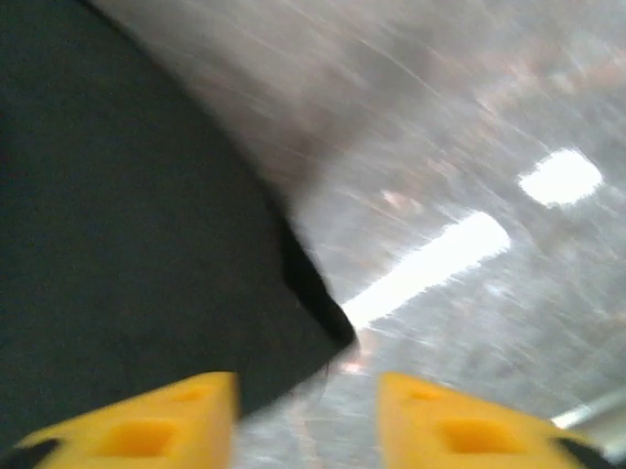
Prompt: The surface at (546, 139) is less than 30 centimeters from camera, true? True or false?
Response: true

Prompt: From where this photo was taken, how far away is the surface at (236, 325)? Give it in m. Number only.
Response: 0.180

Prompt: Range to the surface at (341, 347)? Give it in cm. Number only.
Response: 19.6

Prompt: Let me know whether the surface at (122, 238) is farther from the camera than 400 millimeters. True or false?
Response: false

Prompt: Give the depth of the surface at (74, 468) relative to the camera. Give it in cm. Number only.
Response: 5.7

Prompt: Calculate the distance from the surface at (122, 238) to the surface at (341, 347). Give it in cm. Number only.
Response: 10.6

